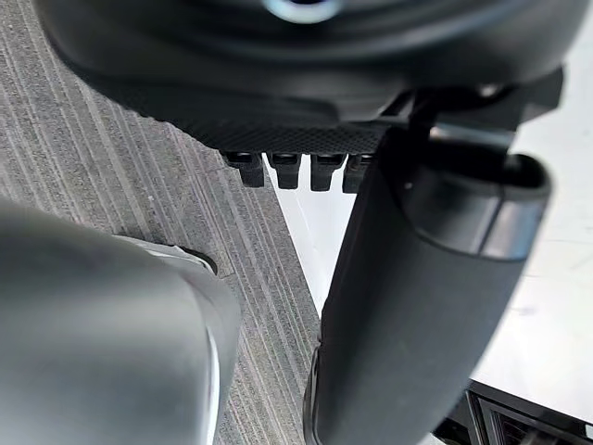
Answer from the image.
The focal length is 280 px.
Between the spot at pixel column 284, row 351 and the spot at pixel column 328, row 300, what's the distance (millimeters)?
622 millimetres
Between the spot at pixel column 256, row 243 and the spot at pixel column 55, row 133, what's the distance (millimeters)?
390 millimetres
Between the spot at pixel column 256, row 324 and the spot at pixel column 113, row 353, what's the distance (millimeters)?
511 millimetres
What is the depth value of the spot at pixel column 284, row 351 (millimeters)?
630 millimetres
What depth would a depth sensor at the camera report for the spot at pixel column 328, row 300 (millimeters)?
63 millimetres
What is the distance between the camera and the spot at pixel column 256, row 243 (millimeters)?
607 millimetres
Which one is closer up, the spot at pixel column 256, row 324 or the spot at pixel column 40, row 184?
The spot at pixel column 40, row 184
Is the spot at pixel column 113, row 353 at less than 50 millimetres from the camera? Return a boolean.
False
